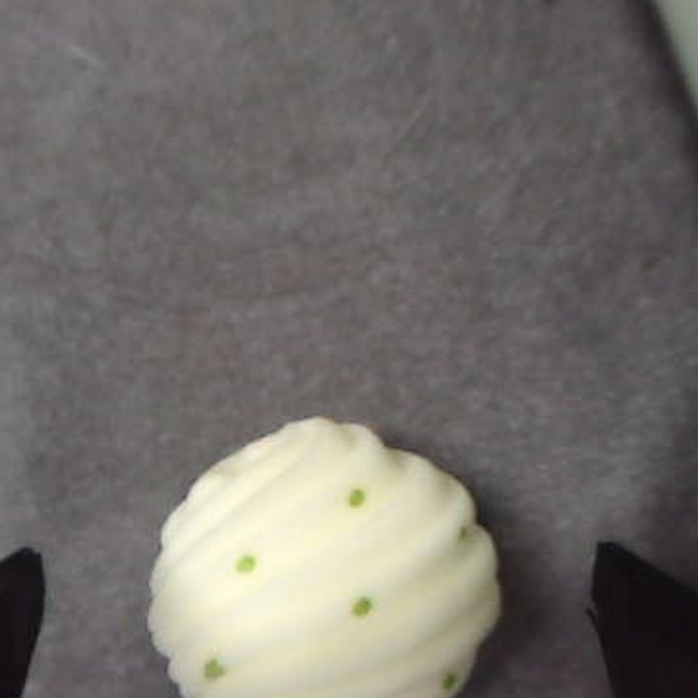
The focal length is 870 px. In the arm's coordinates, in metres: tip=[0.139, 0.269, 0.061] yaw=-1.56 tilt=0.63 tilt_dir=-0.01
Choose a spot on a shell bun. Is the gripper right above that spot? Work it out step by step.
Shell bun: pixel (327, 615)
Spot straight below the gripper: (324, 577)
Offset right in the picture: about 0.000 m
Offset up in the picture: about -0.006 m
Picture right, in the arm's axes = (cos(yaw), sin(yaw)) = (cos(-1.56), sin(-1.56)) = (0.011, -1.000)
Picture up, in the arm's axes = (-sin(yaw), cos(yaw)) = (1.000, 0.011)
Move = offset right * picture right + offset up * picture up = 0.000 * (0.011, -1.000) + (-0.006) * (1.000, 0.011) = (-0.006, 0.000) m
Goal = tip + move = (0.139, 0.269) + (-0.006, 0.000) = (0.133, 0.269) m
Distance to move = sqrt((-0.006)^2 + 0.000^2) = 0.006 m
Lined up (within 0.02 m)? 0.006 < 0.02, so yes
